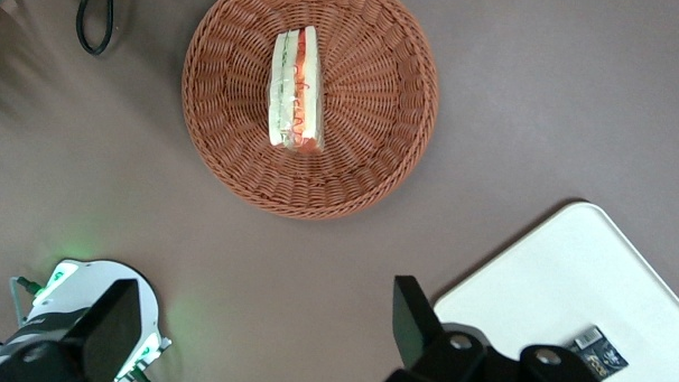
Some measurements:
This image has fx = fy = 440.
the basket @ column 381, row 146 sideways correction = Right 9 cm
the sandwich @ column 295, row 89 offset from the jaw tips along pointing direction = 31 cm
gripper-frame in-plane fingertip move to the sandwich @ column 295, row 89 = Left 2 cm, up 5 cm
